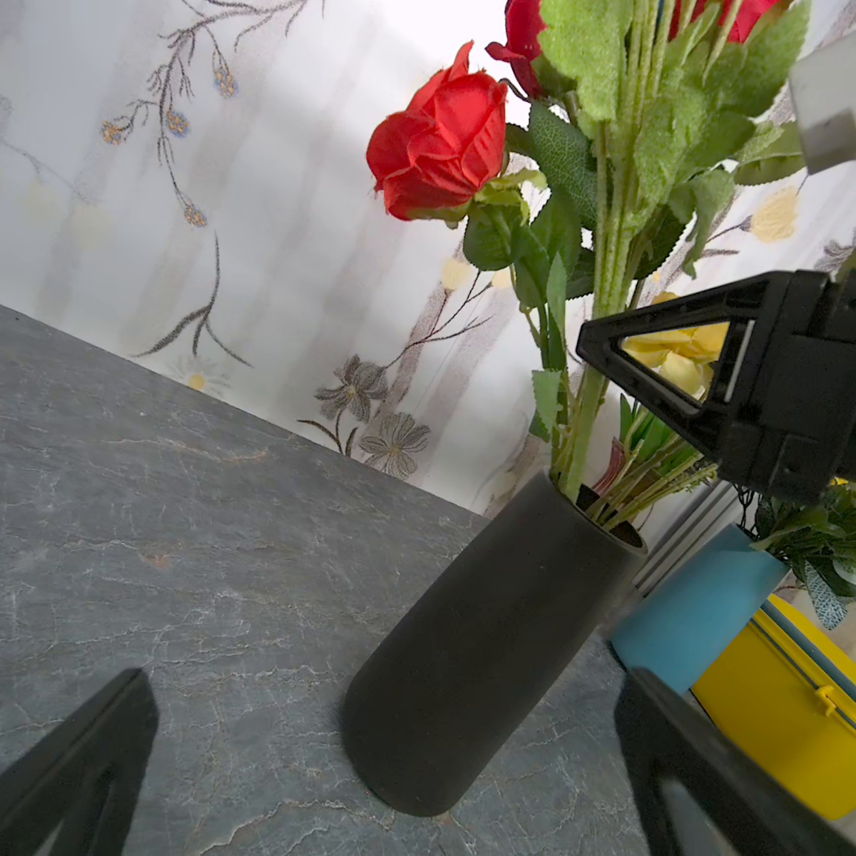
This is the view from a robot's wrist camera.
- How far does the black vase extend at its longest, in centimeters?
- 20.3 centimetres
